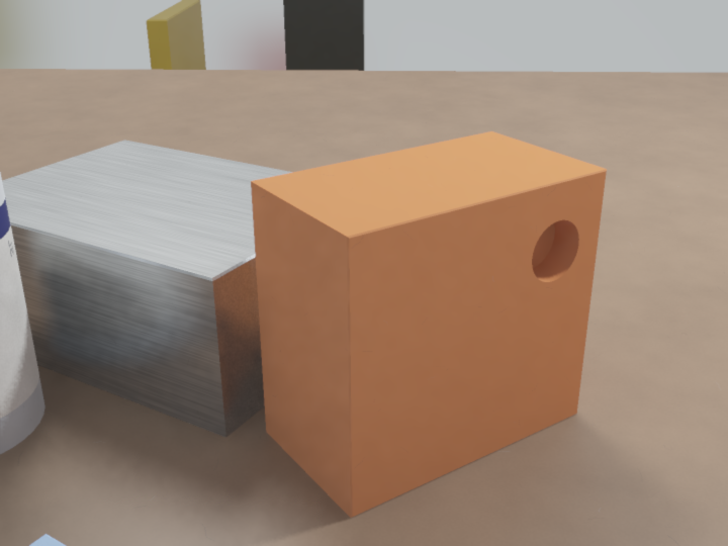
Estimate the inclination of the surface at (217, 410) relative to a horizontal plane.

90°

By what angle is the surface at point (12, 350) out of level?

90°

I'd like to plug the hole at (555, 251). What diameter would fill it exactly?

2.4cm

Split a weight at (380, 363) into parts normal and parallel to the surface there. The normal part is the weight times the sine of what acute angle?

0°

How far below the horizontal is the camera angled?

25°

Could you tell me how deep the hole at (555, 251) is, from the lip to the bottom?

1.2cm

